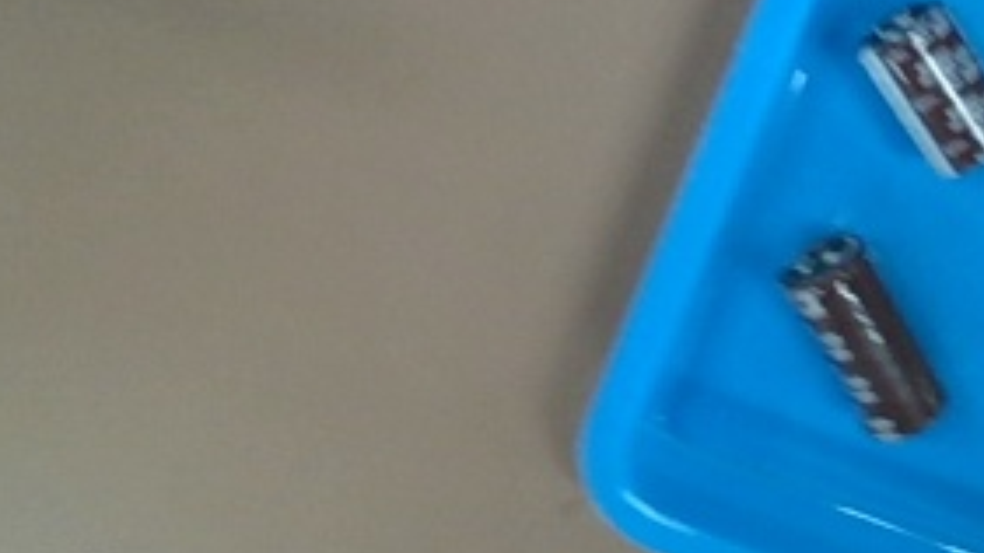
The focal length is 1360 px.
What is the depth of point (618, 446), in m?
0.43
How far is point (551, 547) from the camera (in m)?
0.48
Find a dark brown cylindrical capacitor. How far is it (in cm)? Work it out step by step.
Position in the image: (835, 288)
Endpoints: (812, 247), (915, 430)
Apparent size = √((915 − 812)² + (430 − 247)²) = 210 px
True size ≈ 6.4 cm
Distance = focal length × true size ÷ apparent size = 1360 × 6.4 ÷ 210 = 41.4 cm
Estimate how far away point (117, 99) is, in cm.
45.0
